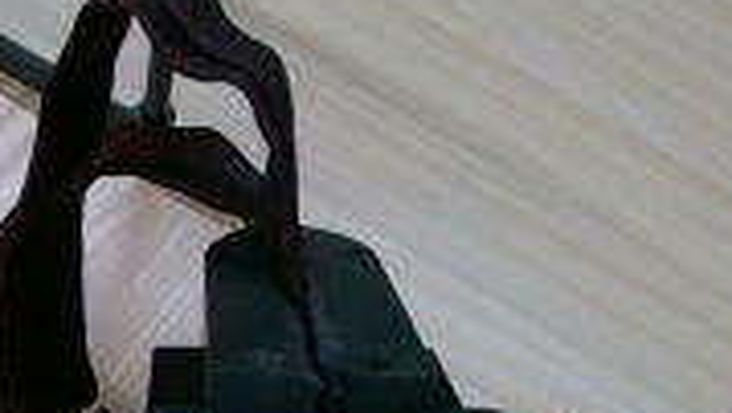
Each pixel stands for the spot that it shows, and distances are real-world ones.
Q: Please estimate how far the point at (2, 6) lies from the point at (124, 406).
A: 15.9 centimetres
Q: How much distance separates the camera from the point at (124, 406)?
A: 25.2 centimetres
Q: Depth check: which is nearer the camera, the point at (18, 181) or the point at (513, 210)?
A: The point at (18, 181)
